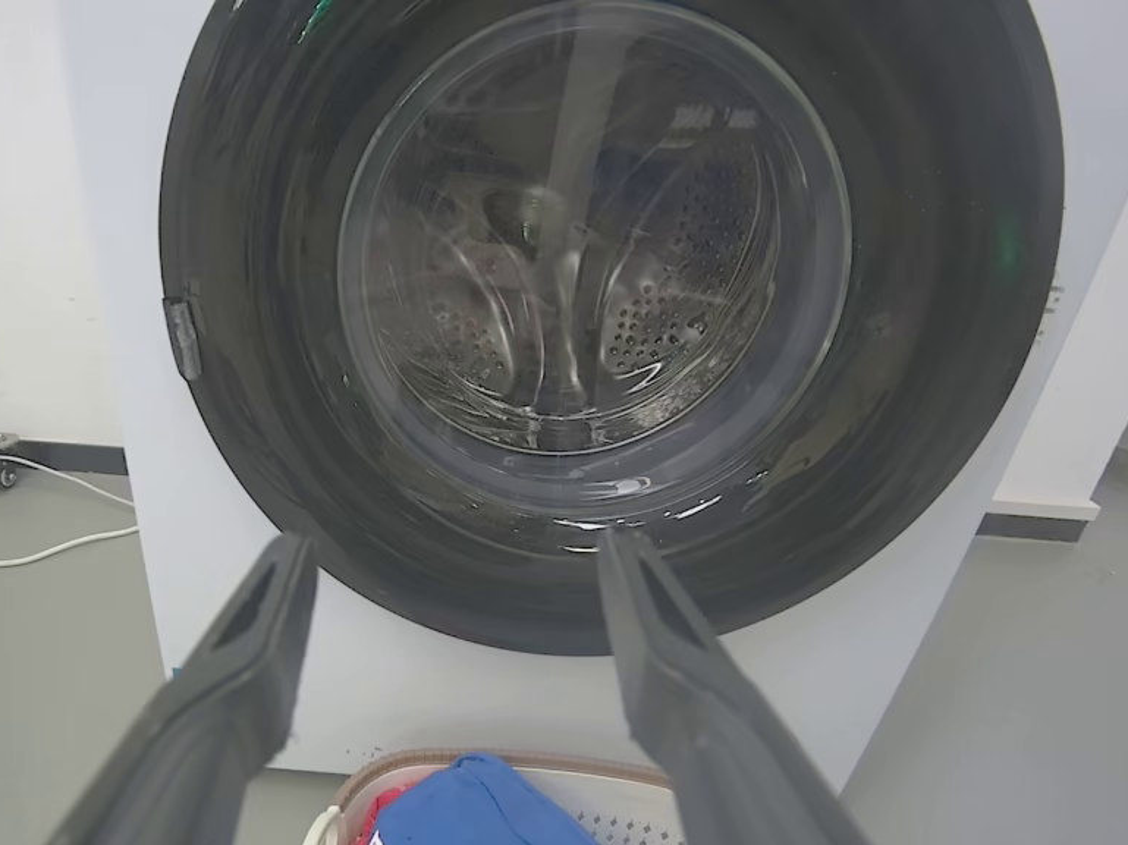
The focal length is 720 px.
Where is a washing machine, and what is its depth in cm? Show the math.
Position in the image: (574, 266)
Endpoints: (121, 393), (1037, 393)
Size in pixels = 1037 − 121 = 916 px
Physical size ≈ 59.4 cm
Depth = focal length × physical size ÷ size in pixels = 720 × 59.4 ÷ 916 = 46.7 cm
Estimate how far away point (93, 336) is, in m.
1.072
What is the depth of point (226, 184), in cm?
38.6
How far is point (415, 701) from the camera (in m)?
0.610
